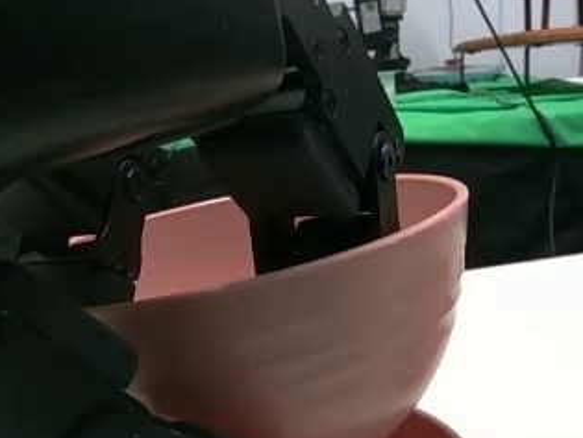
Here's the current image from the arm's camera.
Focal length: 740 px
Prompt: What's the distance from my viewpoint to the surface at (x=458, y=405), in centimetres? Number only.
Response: 35.2

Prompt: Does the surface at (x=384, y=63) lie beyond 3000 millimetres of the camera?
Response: No.

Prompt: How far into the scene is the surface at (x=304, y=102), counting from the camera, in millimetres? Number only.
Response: 125

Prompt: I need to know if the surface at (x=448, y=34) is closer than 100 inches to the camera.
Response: Yes.

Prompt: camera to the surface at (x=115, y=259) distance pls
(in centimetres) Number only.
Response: 14.9

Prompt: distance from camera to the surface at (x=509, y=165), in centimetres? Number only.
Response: 88.0

